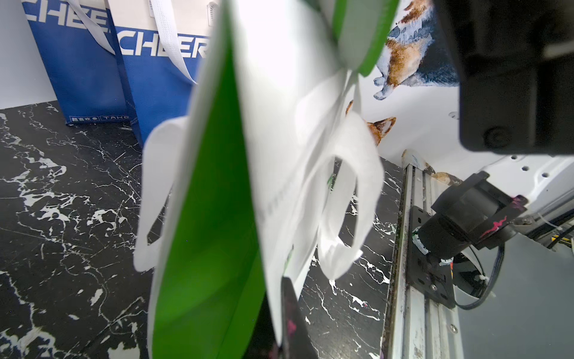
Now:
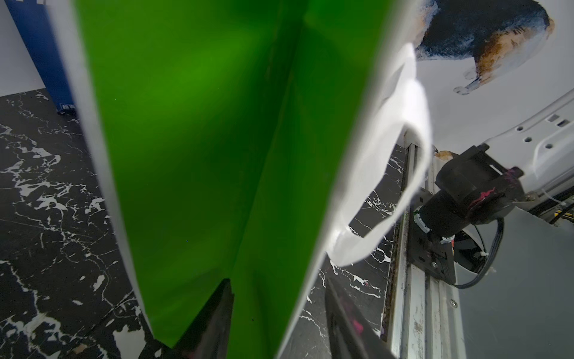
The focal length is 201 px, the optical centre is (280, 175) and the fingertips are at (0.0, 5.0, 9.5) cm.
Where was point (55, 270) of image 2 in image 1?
[53, 283]
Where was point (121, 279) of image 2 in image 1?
[120, 294]
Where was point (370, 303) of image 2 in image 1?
[369, 326]
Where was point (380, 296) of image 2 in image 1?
[379, 318]
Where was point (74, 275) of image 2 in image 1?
[72, 288]
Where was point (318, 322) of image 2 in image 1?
[317, 345]
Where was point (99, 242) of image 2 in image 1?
[99, 255]
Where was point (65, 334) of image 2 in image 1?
[59, 350]
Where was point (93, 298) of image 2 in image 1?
[89, 313]
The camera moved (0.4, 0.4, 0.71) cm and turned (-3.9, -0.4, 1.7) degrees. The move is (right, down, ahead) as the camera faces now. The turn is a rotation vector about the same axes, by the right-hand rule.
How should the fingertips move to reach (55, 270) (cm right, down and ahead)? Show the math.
In image 1: (53, 283)
Lens distortion: small, but non-square pixels can throw off triangulation
Depth by eye ≈ 20.9 cm
Right of the camera ≈ -23.6 cm
Down from the camera ≈ 9.4 cm
From the fingertips = (right, down, depth) − fingertips = (-23.6, 9.4, 20.9) − (0.0, 5.0, 9.5) = (-23.6, 4.4, 11.4) cm
Between the fingers? no
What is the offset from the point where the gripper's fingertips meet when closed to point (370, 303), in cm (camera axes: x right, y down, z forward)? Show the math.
In image 1: (369, 326)
Lens distortion: small
Corrected for the turn = (369, 326) rotated by (3.9, 0.4, -1.7) degrees = (371, 303)
Disparity in x = 371 − 370 = 1 px, too small to triangulate
Depth by eye ≈ 26.4 cm
Right of the camera ≈ 11.8 cm
Down from the camera ≈ 15.9 cm
From the fingertips = (right, down, depth) − fingertips = (11.8, 15.9, 26.4) − (0.0, 5.0, 9.5) = (11.8, 10.9, 16.9) cm
Between the fingers? no
